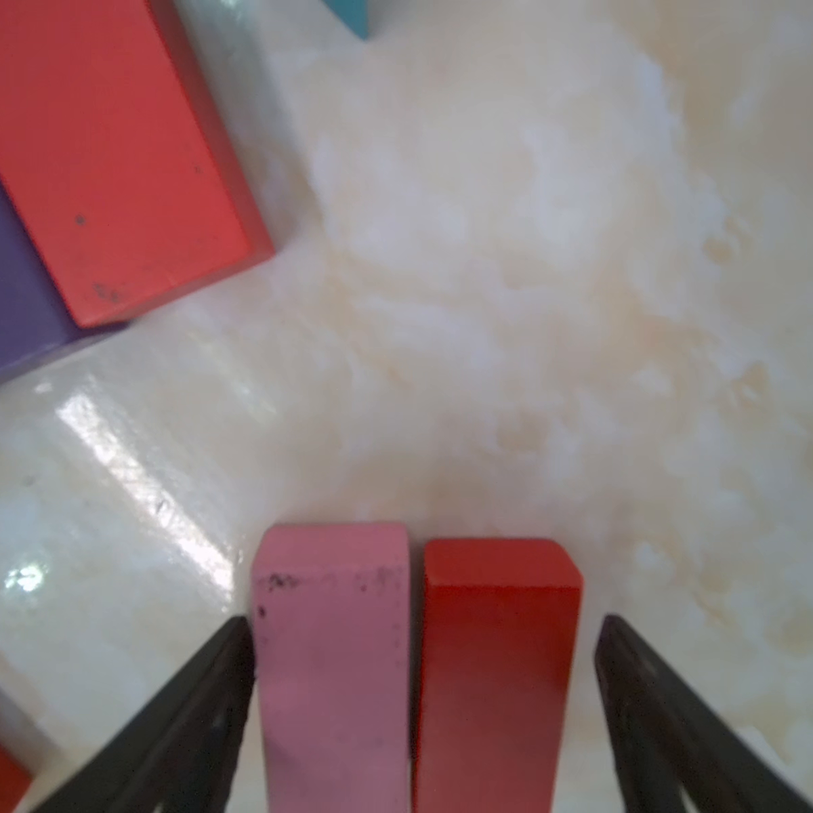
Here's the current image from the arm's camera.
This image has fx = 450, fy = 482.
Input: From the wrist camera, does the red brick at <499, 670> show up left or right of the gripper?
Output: Right, that's it.
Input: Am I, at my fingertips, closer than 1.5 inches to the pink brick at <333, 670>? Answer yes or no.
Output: yes
